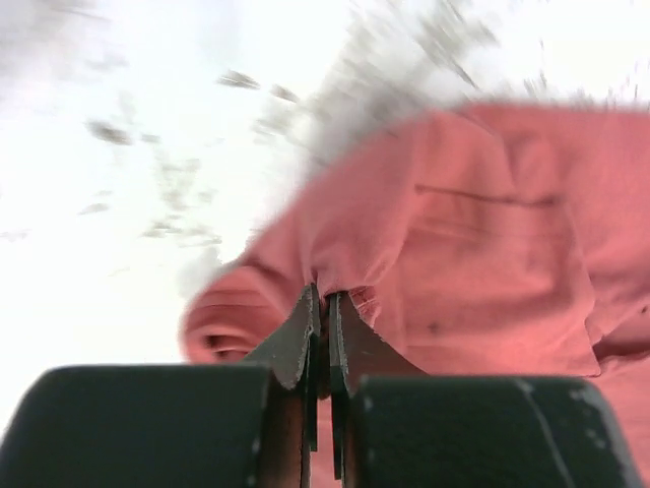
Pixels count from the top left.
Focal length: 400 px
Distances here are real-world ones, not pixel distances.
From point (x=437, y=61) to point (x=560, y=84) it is 5.8 cm.
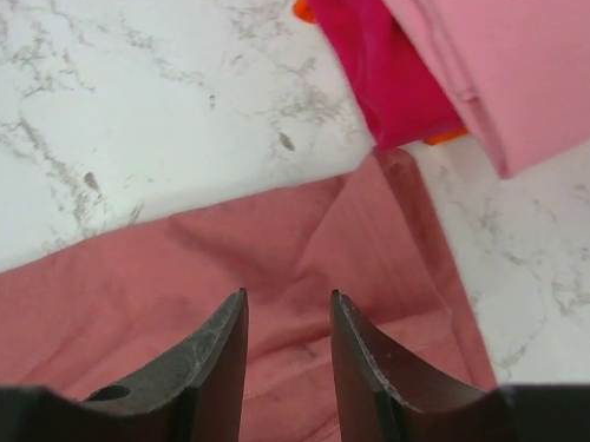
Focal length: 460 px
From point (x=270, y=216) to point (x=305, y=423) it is 11.6 cm.
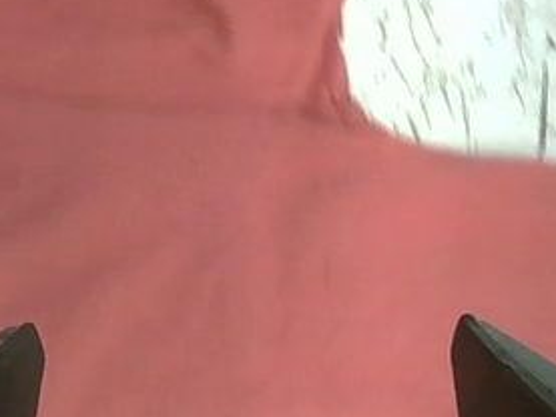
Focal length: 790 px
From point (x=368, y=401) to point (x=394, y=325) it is 3.4 cm.
